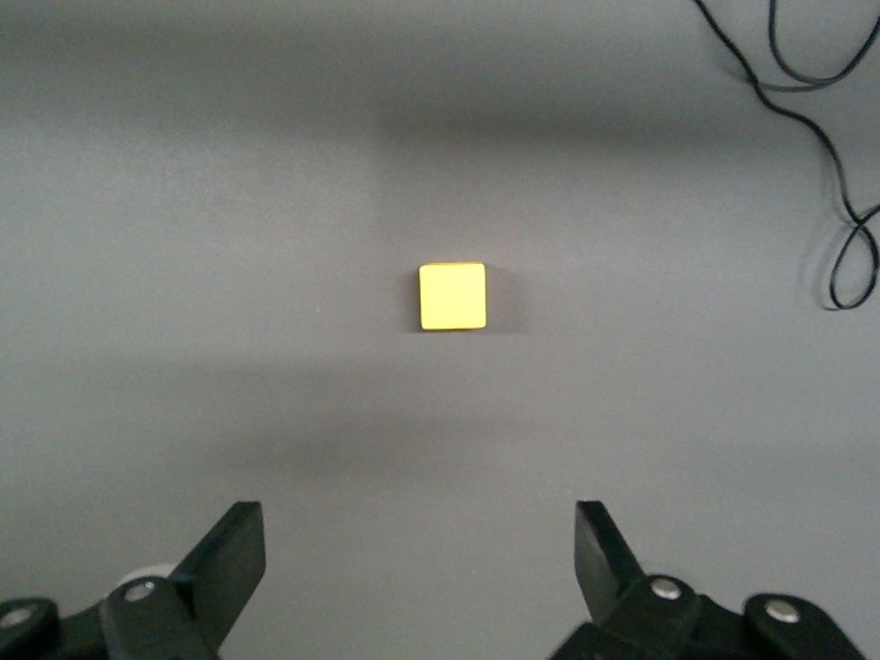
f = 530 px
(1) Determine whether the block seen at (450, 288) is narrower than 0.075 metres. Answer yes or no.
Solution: Yes.
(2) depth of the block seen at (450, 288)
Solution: 16.2 inches.
